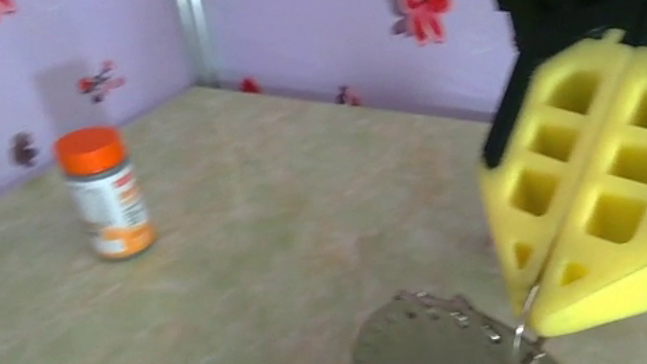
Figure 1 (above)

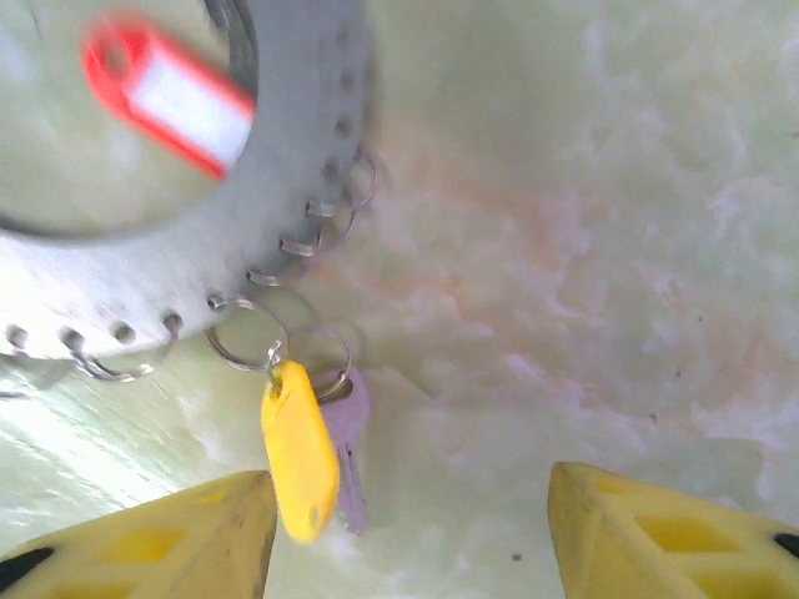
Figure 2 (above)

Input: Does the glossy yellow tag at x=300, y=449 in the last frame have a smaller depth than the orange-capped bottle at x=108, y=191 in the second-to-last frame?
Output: Yep
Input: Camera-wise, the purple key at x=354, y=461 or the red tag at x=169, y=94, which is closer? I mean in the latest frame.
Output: The red tag
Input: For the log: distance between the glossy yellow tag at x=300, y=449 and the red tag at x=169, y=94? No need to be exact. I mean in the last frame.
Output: 94 mm
